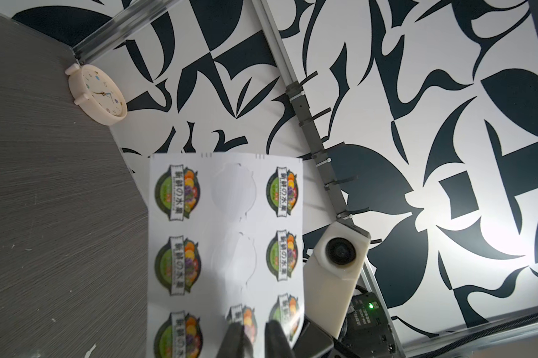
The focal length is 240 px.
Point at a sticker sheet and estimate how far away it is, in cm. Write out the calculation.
Pixel: (224, 263)
Opposite edges: (147, 286), (303, 289)
Size in pixels = √((303 − 147)² + (289 − 286)²) = 156 px
Real size ≈ 6.6 cm
Distance = focal length × real size / size in pixels = 240 × 6.6 / 156 = 10.2 cm
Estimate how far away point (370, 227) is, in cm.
59.4
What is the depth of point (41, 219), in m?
0.364
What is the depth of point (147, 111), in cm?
64.4
